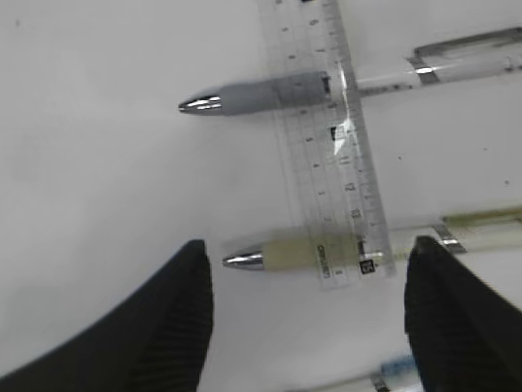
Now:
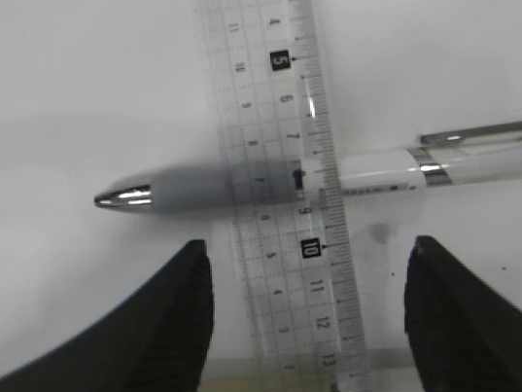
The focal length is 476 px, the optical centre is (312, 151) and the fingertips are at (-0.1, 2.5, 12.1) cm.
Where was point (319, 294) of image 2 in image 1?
[345, 166]
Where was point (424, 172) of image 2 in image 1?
[418, 74]
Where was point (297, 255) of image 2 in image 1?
[328, 138]
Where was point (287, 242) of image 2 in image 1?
[320, 129]
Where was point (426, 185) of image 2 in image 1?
[420, 84]
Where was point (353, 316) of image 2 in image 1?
[371, 181]
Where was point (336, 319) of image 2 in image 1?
[359, 184]
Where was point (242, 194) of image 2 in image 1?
[286, 95]
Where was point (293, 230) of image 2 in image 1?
[324, 120]
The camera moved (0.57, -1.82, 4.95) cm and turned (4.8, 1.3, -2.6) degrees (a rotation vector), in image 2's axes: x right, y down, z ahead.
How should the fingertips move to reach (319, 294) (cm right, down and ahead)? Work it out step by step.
Same point in image 1: (345, 166)
Lens distortion: small
With the camera's turn undone = (345, 166) rotated by (-4.8, -1.3, 2.6) degrees = (333, 207)
Shift in y = 207 - 294 = -87 px
Pixels from centre = 207 - 151 = 56 px
Depth = (focal length * move down - pixels from centre * move ahead) / shift = (476 * (-1.82) - 56 * 4.95) / (-87) = (-866.32 - 277.2) / (-87) = -1143.52 / (-87) = 13.1 cm
Right of the camera = (x - centre x) * depth / focal length = (319 - 312) * 13.1 / 476 = 0.2 cm
Down from the camera = (y - centre y) * depth / focal length = (294 - 151) * 13.1 / 476 = 3.9 cm
From the fingertips = (right, down, depth) - fingertips = (0.2, 3.9, 13.1) - (-0.1, 2.5, 12.1) = (0.3, 1.4, 1.0) cm
Between the fingers? maybe
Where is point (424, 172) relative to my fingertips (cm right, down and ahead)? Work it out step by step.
Same point in image 1: (418, 74)
Lens distortion: small
With the camera's turn undone = (418, 74) rotated by (-4.8, -1.3, 2.6) degrees = (408, 119)
Shift in y = 119 - 172 = -53 px
Pixels from centre = 119 - 151 = -32 px
Depth = (focal length * move down - pixels from centre * move ahead) / shift = (476 * (-1.82) - (-32) * 4.95) / (-53) = (-866.32 - (-158.4)) / (-53) = -707.92 / (-53) = 13.4 cm
Right of the camera = (x - centre x) * depth / focal length = (424 - 312) * 13.4 / 476 = 3.2 cm
Down from the camera = (y - centre y) * depth / focal length = (172 - 151) * 13.4 / 476 = 0.6 cm
From the fingertips = (right, down, depth) - fingertips = (3.2, 0.6, 13.4) - (-0.1, 2.5, 12.1) = (3.3, -1.9, 1.3) cm
Between the fingers? no
